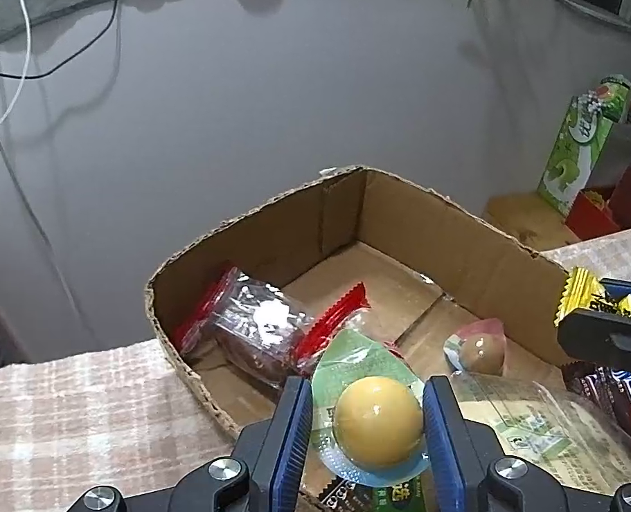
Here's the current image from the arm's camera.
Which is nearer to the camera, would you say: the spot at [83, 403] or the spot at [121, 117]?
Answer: The spot at [83, 403].
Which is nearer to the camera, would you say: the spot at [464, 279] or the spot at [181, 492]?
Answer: The spot at [181, 492].
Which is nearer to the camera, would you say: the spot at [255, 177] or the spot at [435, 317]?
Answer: The spot at [435, 317].
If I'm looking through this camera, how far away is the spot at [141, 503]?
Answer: 6.9 centimetres.
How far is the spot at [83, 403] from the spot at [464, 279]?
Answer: 23.0 centimetres.
